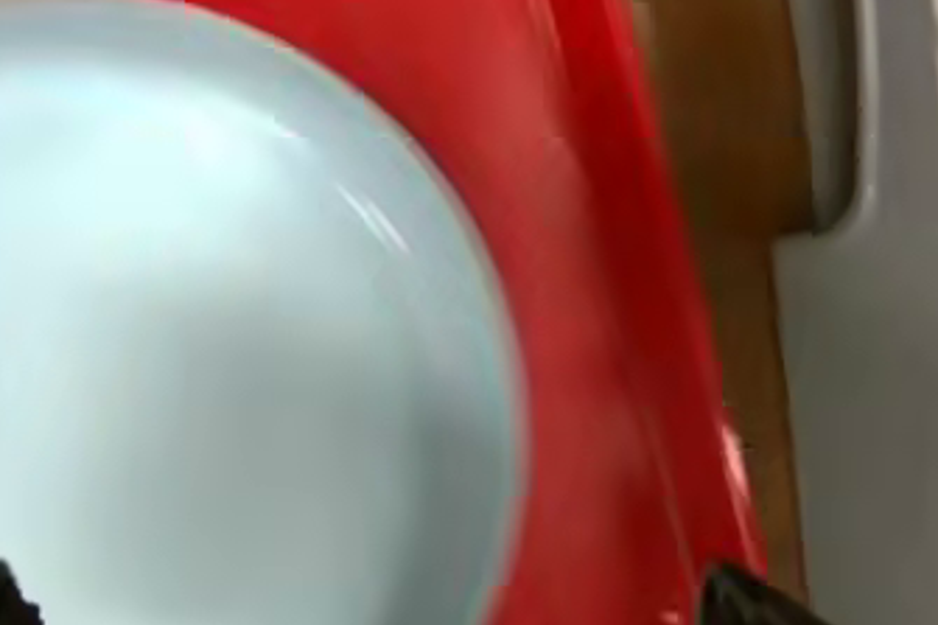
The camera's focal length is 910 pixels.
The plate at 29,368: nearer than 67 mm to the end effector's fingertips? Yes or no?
No

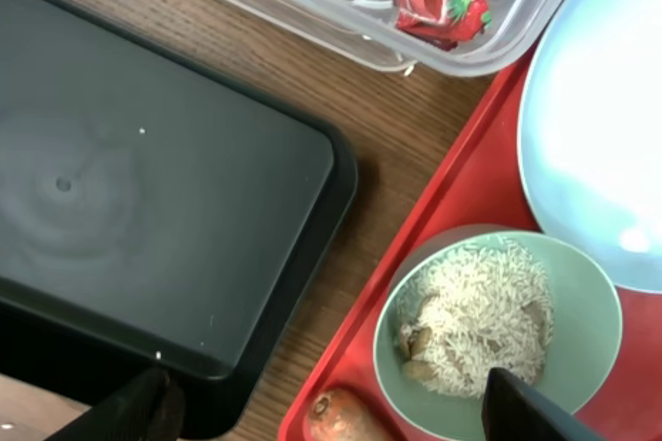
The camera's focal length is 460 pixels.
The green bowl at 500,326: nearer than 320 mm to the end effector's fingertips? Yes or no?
Yes

